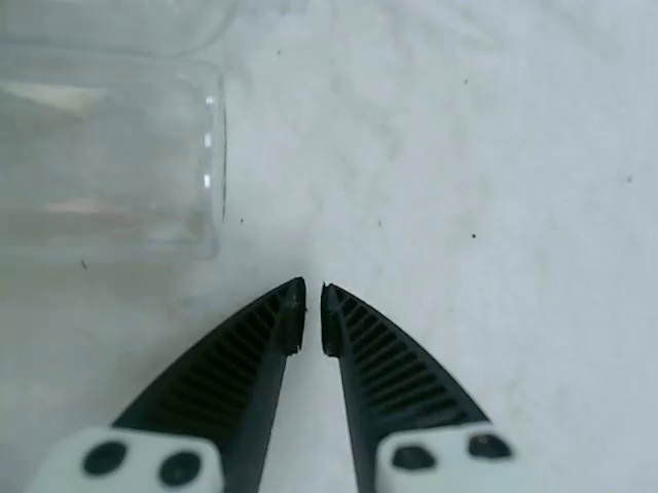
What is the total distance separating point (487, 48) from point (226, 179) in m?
0.084

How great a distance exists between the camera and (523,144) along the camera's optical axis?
5.47 inches

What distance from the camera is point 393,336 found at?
0.361 feet

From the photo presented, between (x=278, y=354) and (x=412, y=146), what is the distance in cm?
7.0

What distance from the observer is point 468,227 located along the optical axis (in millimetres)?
138

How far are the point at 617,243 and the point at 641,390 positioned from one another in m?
0.049

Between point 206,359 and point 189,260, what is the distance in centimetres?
3.9

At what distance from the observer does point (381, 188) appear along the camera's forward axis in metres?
0.135

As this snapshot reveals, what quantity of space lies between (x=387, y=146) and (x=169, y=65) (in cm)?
6.2

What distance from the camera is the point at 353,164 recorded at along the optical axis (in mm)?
133

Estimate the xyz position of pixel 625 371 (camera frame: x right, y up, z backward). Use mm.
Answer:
(92, -40, -149)

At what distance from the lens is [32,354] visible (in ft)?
0.404

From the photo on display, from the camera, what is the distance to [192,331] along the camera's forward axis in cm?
13.0

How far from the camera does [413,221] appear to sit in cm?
13.6

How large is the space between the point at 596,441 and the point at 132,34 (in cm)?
18.1

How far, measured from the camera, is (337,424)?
0.136 metres

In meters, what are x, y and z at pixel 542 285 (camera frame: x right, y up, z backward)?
(0.062, -0.012, -0.143)

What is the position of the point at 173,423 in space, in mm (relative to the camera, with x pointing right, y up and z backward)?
(-29, -31, -82)
